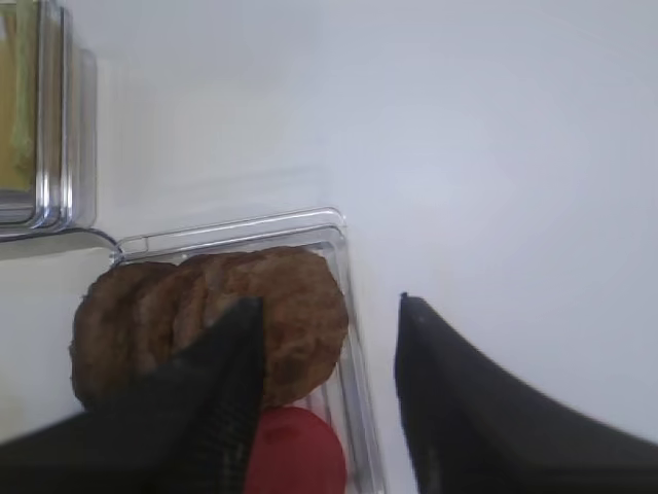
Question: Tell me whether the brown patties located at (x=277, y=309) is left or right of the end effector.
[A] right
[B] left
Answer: B

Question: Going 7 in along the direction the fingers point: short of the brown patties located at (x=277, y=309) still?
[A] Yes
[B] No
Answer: B

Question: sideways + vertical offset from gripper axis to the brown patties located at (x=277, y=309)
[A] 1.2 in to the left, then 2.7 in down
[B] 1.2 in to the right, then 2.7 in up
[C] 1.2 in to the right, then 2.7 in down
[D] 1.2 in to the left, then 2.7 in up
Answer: A

